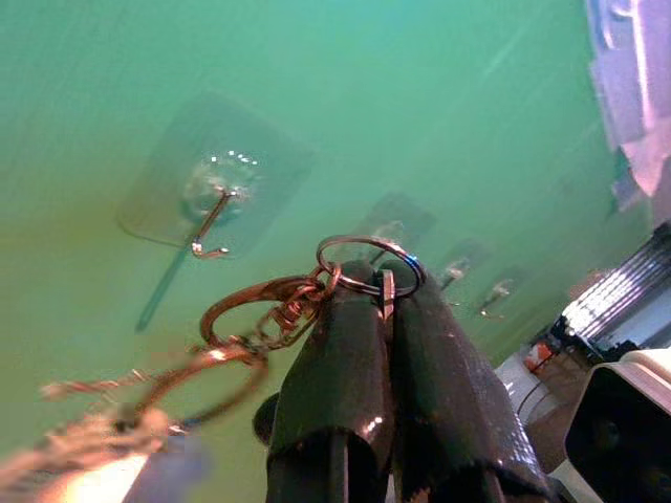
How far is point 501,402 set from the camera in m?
0.06

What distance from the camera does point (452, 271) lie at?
0.32m

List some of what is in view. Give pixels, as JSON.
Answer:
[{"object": "keys", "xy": [369, 265]}]

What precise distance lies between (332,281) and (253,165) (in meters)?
0.09

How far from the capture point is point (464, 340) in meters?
0.07

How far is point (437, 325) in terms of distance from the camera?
72 mm

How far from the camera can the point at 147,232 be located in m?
0.16

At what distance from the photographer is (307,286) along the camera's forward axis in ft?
0.29

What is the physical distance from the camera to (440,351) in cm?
6.7

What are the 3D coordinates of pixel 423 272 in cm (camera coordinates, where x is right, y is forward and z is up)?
(1.8, 9.0, -0.5)

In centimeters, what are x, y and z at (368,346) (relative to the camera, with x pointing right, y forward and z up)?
(0.5, 6.8, -1.5)

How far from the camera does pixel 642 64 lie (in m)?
0.23
